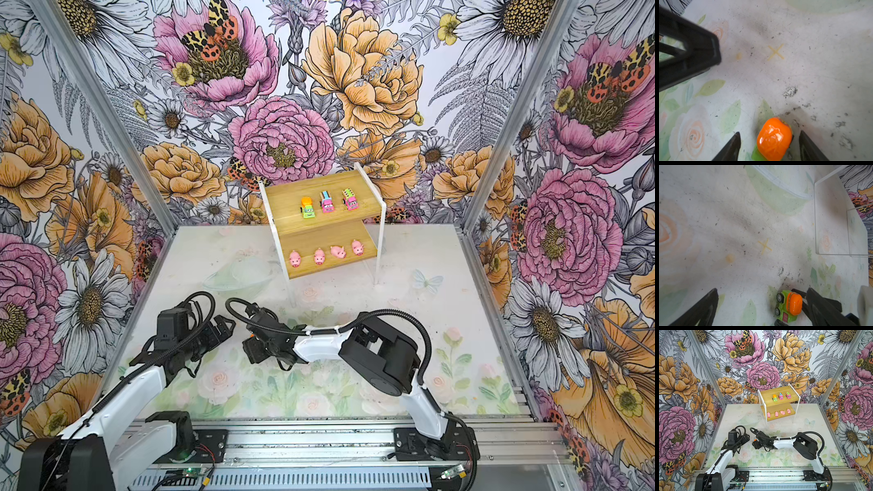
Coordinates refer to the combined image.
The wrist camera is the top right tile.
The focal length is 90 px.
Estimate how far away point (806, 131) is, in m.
0.097
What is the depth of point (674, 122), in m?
0.161
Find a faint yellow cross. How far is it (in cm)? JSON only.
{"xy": [775, 52], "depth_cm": 13.2}
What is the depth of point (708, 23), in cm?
20.0
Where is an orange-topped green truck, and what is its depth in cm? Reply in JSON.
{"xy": [774, 139], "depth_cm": 7.1}
